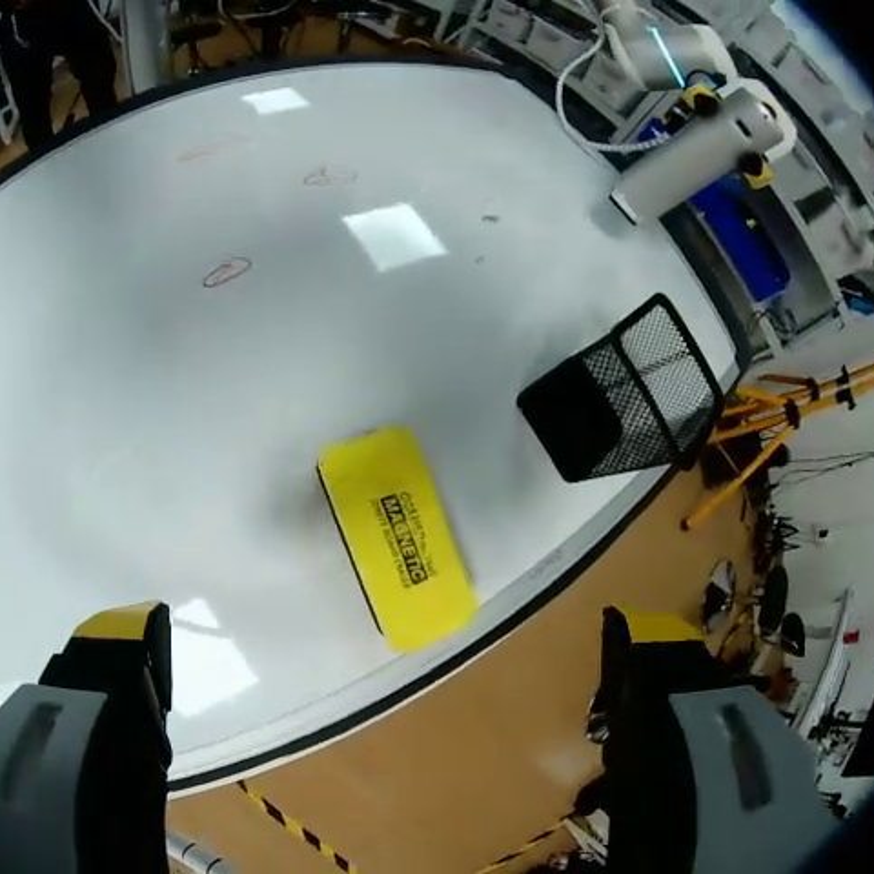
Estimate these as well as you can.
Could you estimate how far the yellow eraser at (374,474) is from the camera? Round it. 18 cm
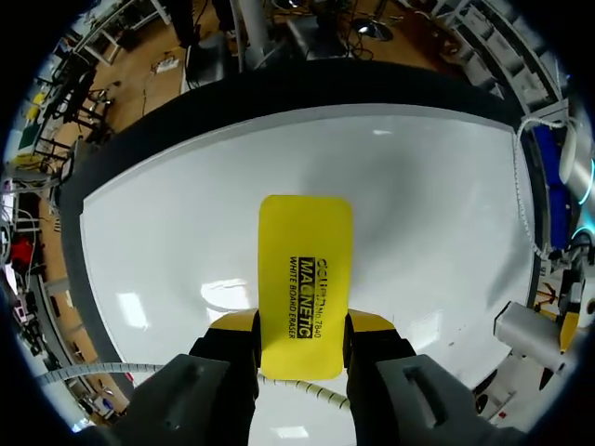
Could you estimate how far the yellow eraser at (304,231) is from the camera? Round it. 9 cm
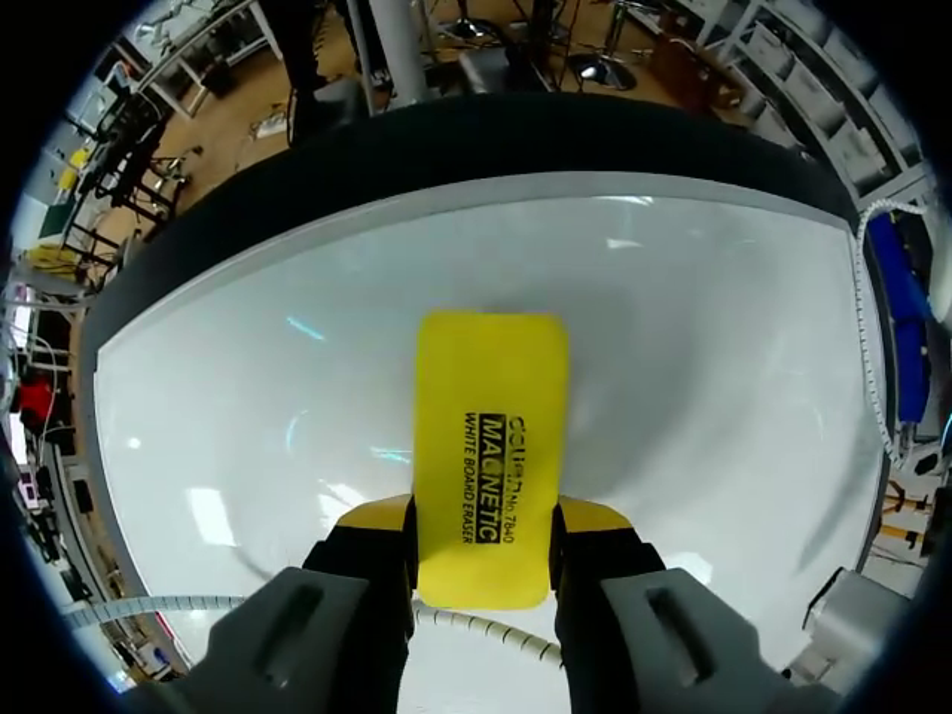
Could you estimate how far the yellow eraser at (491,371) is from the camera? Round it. 9 cm
